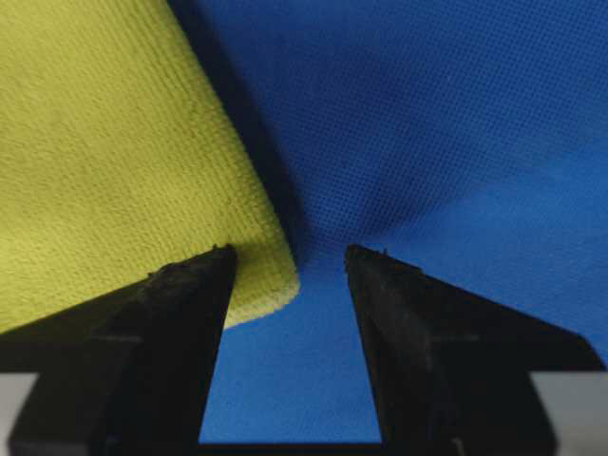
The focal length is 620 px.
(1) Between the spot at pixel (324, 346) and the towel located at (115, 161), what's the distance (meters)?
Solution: 0.075 meters
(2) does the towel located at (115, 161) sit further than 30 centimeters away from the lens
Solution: no
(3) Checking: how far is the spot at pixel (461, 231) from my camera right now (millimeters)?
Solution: 165 millimeters
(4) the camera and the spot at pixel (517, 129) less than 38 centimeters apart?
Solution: yes
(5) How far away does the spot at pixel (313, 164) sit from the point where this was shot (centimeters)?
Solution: 16.0 centimeters
